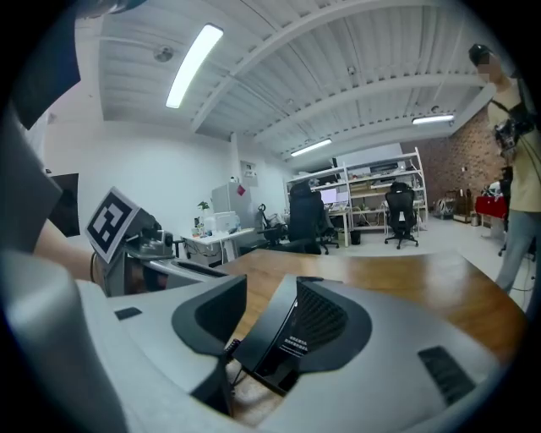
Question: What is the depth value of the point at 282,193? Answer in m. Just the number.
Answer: 4.07

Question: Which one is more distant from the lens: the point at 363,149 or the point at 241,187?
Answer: point at 363,149

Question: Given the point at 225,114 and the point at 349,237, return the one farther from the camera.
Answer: point at 349,237

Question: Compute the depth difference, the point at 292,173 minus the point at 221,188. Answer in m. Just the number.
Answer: 2.54

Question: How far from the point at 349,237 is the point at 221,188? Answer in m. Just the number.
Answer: 2.90

